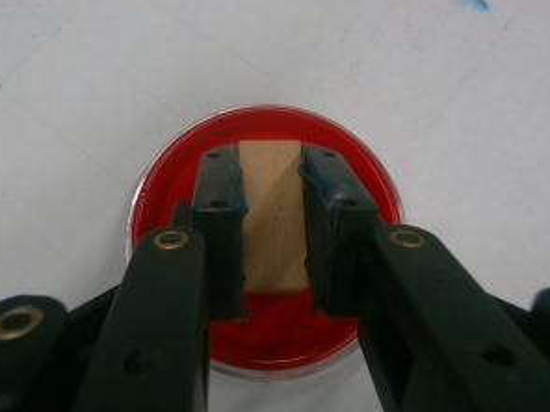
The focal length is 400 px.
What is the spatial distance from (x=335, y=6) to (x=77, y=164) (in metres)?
0.11

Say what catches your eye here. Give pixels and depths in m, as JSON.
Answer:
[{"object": "round red ink dish", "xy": [262, 346], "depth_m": 0.106}, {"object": "small wooden block", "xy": [274, 214], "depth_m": 0.099}]

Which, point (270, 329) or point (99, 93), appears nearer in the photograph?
point (270, 329)

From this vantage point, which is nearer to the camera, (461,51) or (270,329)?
(270,329)

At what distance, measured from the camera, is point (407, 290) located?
6.5 centimetres

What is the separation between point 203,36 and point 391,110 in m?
0.07

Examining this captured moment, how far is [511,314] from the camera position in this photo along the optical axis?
0.239 feet

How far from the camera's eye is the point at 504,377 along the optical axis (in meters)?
0.05

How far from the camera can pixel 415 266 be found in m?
0.07

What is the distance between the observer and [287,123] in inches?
4.88

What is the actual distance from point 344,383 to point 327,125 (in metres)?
0.08

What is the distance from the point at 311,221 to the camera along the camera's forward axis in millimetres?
95

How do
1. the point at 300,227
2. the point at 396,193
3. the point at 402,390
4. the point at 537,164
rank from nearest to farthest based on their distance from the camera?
the point at 402,390, the point at 300,227, the point at 396,193, the point at 537,164

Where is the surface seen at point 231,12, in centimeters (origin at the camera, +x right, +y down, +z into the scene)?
(-1.7, -7.3, 15.1)

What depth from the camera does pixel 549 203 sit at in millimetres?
137

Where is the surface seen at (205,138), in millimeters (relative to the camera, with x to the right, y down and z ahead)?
(-21, -20, 120)

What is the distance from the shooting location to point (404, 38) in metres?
0.15

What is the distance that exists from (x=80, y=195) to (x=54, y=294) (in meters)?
0.03
